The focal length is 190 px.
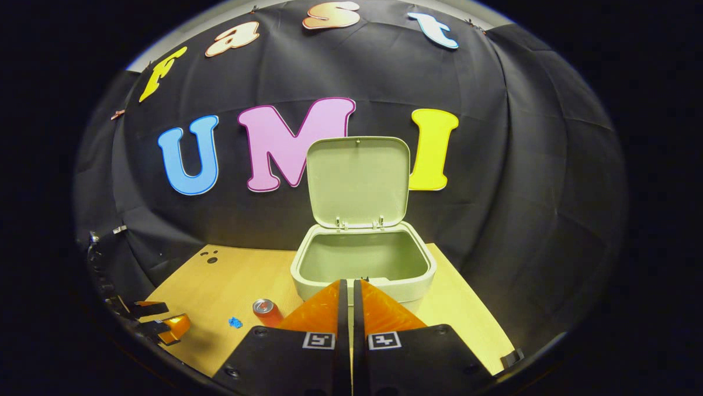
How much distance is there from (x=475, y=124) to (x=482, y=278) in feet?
2.355

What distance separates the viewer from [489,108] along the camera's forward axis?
0.464 m

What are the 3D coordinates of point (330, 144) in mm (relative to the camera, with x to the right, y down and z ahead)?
(-38, -111, 327)

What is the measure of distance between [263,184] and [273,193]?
0.155ft

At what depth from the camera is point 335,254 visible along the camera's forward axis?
0.417 meters

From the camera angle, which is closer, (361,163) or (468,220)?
(361,163)

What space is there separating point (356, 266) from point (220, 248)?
2.510 feet

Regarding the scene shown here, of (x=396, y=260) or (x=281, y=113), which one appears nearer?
(x=396, y=260)

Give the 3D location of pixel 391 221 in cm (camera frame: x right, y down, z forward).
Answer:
(8.4, 5.7, 38.4)

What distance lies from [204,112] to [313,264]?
63.3 cm

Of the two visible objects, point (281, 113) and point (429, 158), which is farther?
point (429, 158)

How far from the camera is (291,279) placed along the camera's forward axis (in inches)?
22.77

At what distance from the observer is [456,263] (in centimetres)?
73.3

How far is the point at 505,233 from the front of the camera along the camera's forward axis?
1.765 ft

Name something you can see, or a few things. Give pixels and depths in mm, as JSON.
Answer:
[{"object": "orange pop can", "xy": [265, 312], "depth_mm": 307}, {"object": "pale green bin", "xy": [363, 269], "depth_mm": 431}, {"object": "small blue crumpled paper", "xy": [235, 322], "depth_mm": 338}]

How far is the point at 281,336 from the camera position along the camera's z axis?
0.195ft

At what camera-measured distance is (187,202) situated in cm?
54.8

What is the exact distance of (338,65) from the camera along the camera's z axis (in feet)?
1.356
